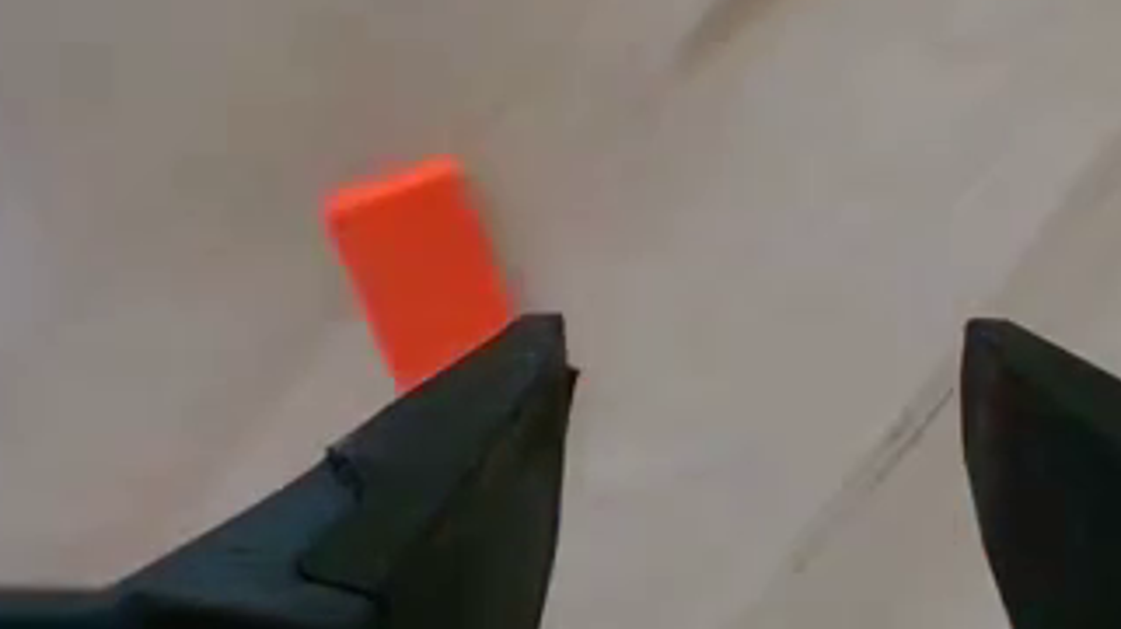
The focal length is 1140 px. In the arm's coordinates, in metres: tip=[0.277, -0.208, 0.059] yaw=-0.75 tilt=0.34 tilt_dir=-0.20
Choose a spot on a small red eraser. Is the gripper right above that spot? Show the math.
Small red eraser: at (406, 225)
Where the gripper would land: (616, 226)
Error right in the picture ~ -0.032 m
Error up in the picture ~ 0.003 m
Picture right, in the arm's axes = (cos(yaw), sin(yaw)) = (cos(-0.75), sin(-0.75)) = (0.732, -0.682)
Picture up, in the arm's axes = (-sin(yaw), cos(yaw)) = (0.682, 0.732)
Move = error right * picture right + error up * picture up = -0.032 * (0.732, -0.682) + 0.003 * (0.682, 0.732) = (-0.021, 0.024) m
New position = tip + move = (0.277, -0.208) + (-0.021, 0.024) = (0.256, -0.184) m
Length of the move = sqrt((-0.021)**2 + 0.024**2) = 0.032 m
Lined up (within 0.02 m)? 0.032 >= 0.02, so no
